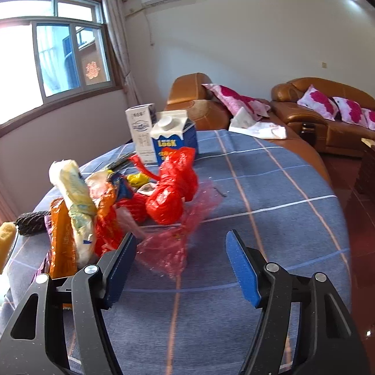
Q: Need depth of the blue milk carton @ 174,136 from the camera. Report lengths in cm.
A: 32.4
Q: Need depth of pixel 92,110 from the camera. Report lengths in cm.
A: 161.9
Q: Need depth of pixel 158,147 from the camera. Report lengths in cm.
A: 35.3
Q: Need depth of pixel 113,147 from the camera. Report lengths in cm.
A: 204.3
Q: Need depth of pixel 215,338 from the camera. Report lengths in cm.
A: 9.9
